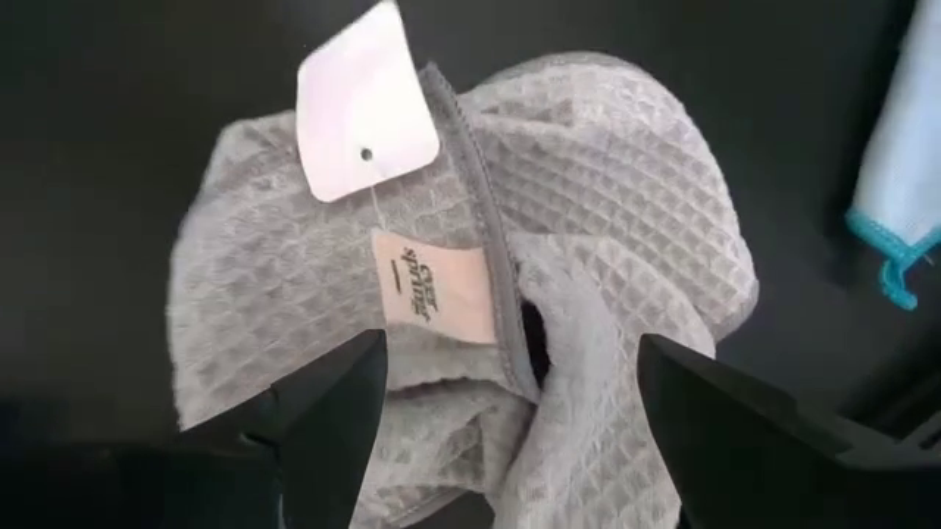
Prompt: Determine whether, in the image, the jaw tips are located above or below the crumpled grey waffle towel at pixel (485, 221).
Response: Below.

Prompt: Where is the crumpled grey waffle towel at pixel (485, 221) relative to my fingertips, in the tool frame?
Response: Left: 0.7 centimeters, then up: 2.5 centimeters, then forward: 1.9 centimeters.

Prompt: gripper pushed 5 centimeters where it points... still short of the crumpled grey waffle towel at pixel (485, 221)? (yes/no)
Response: No.

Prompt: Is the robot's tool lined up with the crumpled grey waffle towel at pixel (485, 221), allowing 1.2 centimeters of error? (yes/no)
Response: No.

